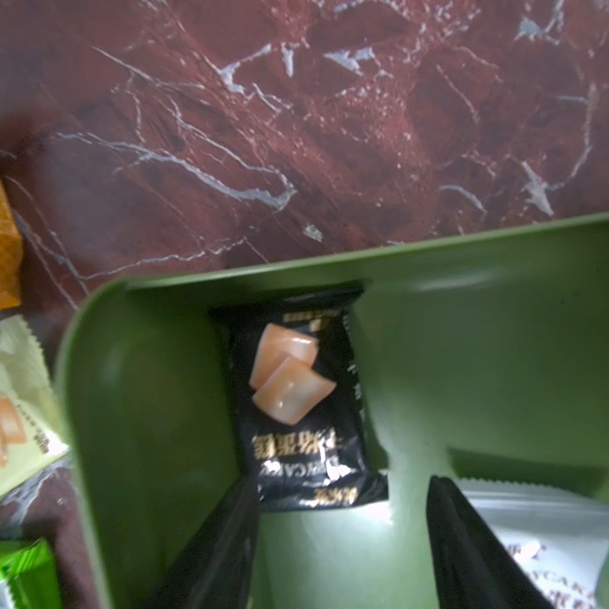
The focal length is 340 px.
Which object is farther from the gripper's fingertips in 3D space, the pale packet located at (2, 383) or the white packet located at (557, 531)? The pale packet
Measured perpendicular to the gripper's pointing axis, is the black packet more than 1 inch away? No
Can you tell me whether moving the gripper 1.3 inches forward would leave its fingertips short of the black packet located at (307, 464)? No
